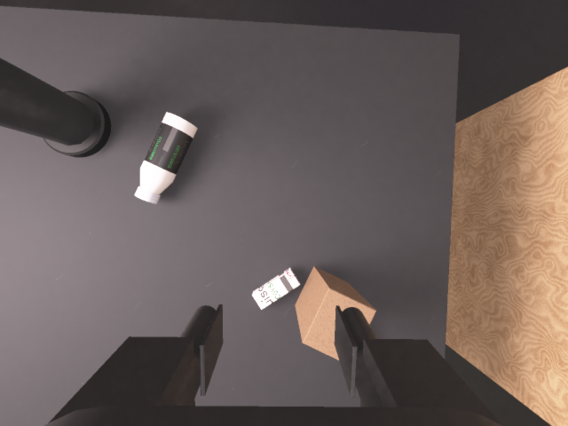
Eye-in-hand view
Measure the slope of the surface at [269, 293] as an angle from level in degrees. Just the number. 0
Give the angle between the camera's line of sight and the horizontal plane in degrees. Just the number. 89
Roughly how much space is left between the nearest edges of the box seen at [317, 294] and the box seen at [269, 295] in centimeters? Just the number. 0.9
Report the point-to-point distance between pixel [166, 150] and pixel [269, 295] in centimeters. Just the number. 24.1
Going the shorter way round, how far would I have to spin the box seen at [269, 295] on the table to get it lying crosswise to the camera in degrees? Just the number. 33
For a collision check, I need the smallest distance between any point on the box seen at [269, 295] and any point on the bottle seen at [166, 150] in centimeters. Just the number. 18.4
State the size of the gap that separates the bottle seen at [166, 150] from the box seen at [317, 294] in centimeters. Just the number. 23.3
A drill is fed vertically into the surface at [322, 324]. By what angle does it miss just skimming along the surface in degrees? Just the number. 90
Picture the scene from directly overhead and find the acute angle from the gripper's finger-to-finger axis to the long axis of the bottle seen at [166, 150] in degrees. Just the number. 66
